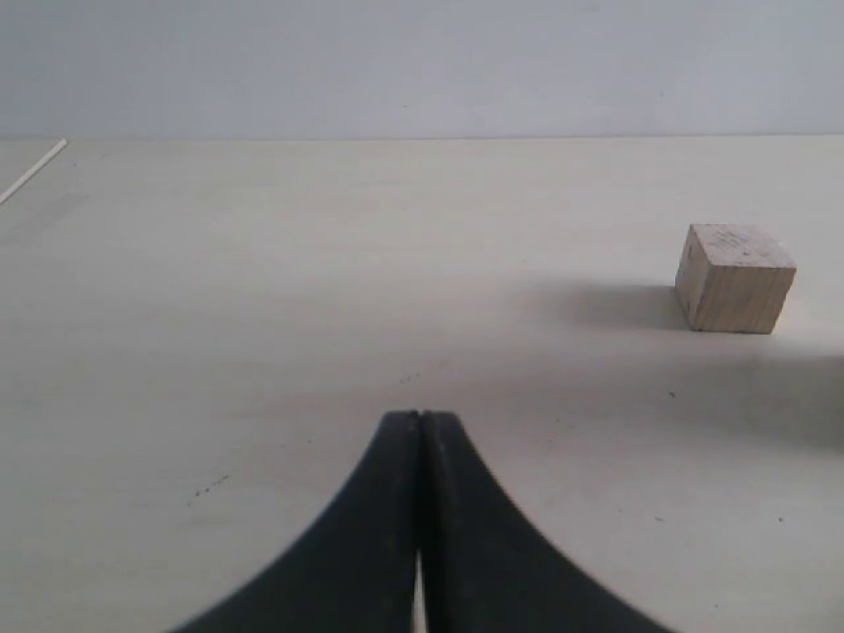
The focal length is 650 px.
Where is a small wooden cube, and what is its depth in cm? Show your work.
Pixel: (736, 271)
Edges: (677, 275), (791, 283)
Apparent size = √((791 − 677)² + (283 − 275)²) = 114 px
Real size ≈ 6.8 cm
Distance = focal length × real size ÷ apparent size = 650 × 6.8 ÷ 114 = 38.8 cm
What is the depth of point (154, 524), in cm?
30.5
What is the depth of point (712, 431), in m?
0.346
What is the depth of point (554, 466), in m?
0.328
